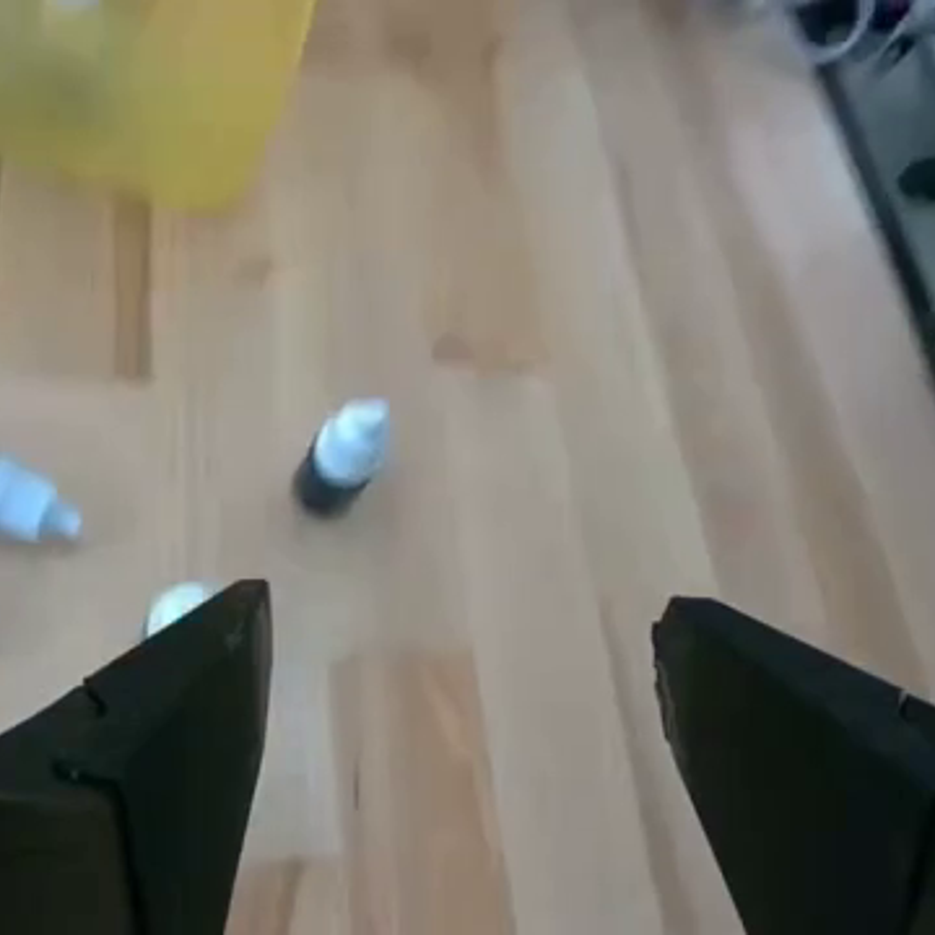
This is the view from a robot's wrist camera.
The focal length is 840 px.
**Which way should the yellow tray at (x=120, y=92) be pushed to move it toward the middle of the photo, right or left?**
right

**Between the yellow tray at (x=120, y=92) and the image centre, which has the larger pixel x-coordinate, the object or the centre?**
the centre

